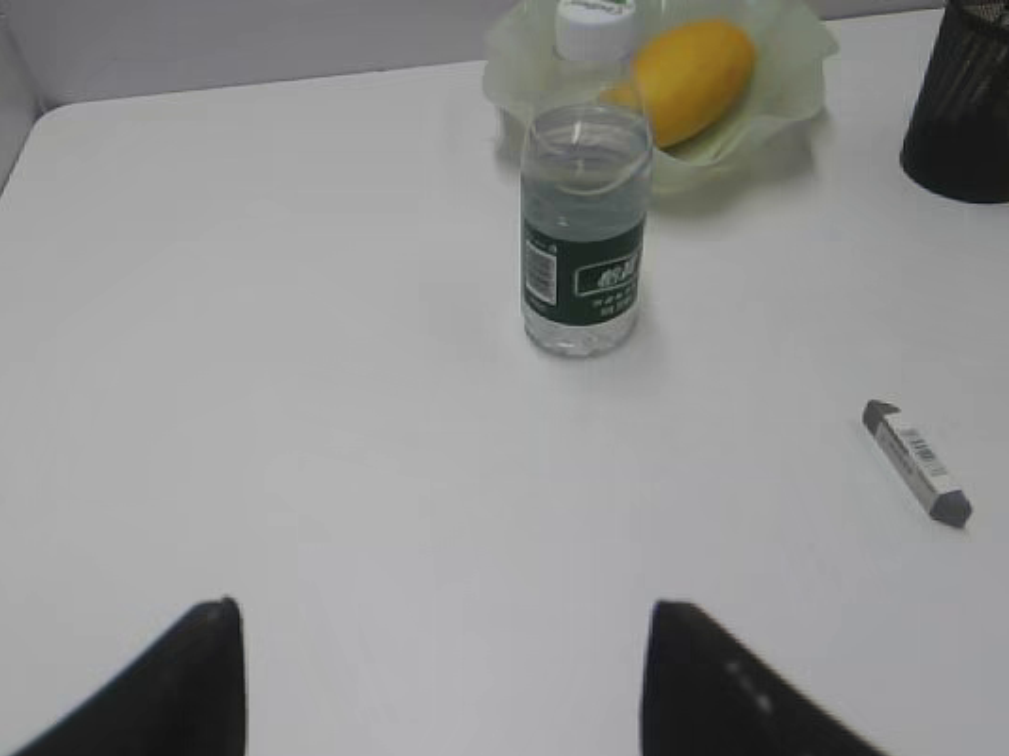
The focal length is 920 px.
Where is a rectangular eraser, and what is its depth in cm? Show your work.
Location: (915, 460)
Edges: (871, 400), (961, 525)
Span in pixels = √((961 - 871)² + (525 - 400)²) = 154 px
Real span ≈ 6.5 cm
Distance = focal length · real span / span in pixels = 920 · 6.5 / 154 = 38.8 cm
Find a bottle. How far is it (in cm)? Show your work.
Location: (589, 151)
Edges: (521, 178), (649, 178)
Span in pixels = 649 - 521 = 128 px
Real span ≈ 5.6 cm
Distance = focal length · real span / span in pixels = 920 · 5.6 / 128 = 40.2 cm
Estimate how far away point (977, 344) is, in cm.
45.6
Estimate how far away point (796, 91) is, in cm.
55.3
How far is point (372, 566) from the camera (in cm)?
40.5
